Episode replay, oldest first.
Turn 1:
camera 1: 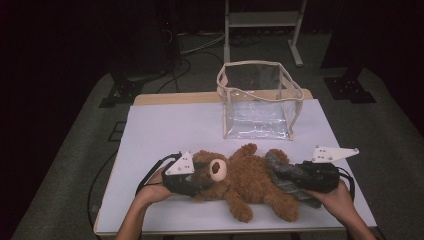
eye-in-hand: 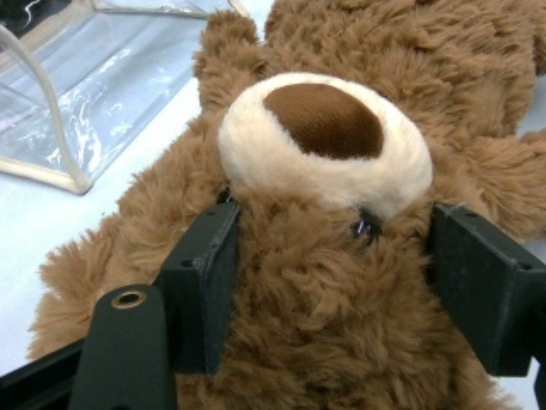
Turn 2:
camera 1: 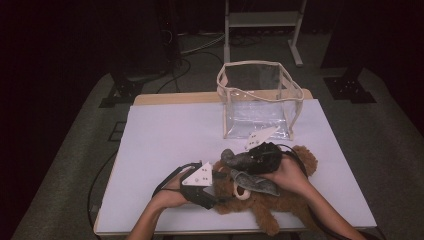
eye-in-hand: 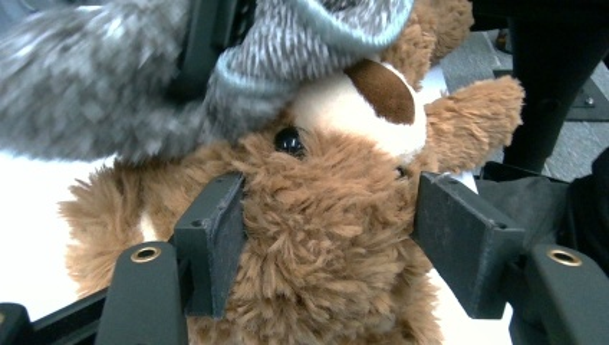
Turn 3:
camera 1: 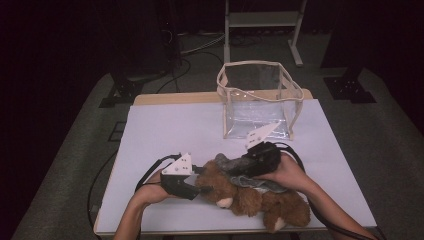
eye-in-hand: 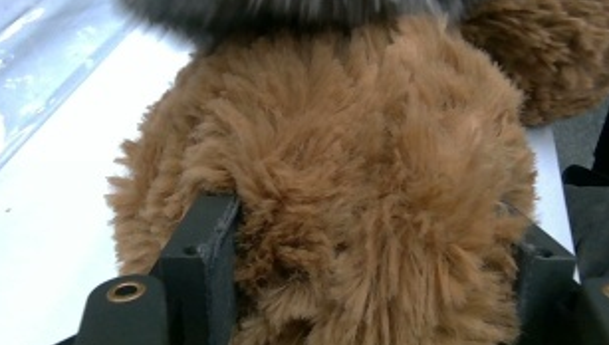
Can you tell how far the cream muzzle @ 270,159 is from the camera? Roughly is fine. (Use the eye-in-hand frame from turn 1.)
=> 109 millimeters.
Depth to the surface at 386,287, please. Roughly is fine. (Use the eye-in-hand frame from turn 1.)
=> 92 millimeters.
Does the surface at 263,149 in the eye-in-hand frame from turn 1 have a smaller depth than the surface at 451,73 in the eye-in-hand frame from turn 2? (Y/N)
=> Y.
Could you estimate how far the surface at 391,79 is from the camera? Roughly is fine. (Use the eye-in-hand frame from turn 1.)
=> 150 millimeters.
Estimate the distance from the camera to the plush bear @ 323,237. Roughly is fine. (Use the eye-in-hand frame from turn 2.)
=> 99 millimeters.
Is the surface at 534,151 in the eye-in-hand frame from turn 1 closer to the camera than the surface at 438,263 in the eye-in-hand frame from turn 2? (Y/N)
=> N.
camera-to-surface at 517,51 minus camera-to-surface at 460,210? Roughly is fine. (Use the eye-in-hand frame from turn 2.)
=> 274 millimeters.
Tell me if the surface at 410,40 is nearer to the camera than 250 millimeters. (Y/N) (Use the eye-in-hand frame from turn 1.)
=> Y.
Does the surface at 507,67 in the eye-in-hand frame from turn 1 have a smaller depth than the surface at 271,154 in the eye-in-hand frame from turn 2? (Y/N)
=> N.
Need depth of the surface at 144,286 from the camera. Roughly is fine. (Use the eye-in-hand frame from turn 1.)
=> 71 millimeters.
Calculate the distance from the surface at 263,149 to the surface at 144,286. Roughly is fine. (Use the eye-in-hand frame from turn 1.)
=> 55 millimeters.
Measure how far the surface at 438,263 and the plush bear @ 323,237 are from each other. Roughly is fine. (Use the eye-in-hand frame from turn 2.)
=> 34 millimeters.
